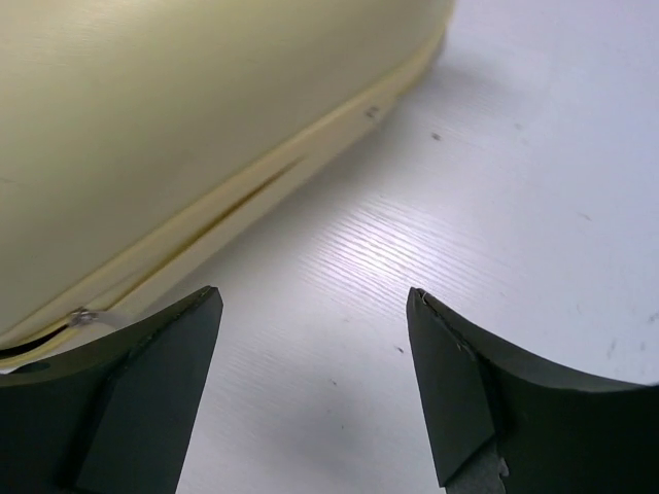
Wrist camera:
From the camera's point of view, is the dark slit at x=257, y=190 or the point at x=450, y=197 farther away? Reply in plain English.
It's the point at x=450, y=197.
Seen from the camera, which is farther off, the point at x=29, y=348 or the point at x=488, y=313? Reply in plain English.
The point at x=488, y=313 is the more distant one.
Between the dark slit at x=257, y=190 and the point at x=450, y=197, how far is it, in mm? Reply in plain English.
Just about 175 millimeters.
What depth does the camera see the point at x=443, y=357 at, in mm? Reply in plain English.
The depth is 107 millimeters.
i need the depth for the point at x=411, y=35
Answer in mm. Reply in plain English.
Approximately 241 millimeters.
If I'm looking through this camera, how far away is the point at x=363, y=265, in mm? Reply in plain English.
It's about 347 millimeters away.
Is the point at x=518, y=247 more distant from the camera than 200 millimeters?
Yes
